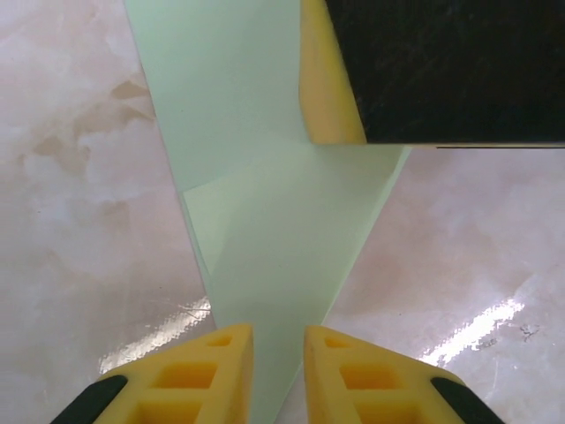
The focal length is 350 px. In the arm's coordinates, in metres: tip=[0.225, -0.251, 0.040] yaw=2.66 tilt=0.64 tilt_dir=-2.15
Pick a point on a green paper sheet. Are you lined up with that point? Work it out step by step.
Green paper sheet: pixel (281, 208)
Spot straight below the gripper: (272, 325)
Error right in the image ≈ 0.002 m
Error up in the image ≈ 0.043 m
Image right, in the arm's axes = (cos(yaw), sin(yaw)) = (cos(2.66), sin(2.66)) = (-0.886, 0.463)
Image up, in the arm's axes = (-sin(yaw), cos(yaw)) = (-0.463, -0.886)
Move = error right · image right + error up · image up = 0.002 · (-0.886, 0.463) + 0.043 · (-0.463, -0.886) = (-0.022, -0.037) m
New position = tip + move = (0.225, -0.251) + (-0.022, -0.037) = (0.203, -0.288) m
Distance to move = √((-0.022)² + (-0.037)²) = 0.043 m
Lined up (within 0.02 m)? 0.043 ≥ 0.02, so no
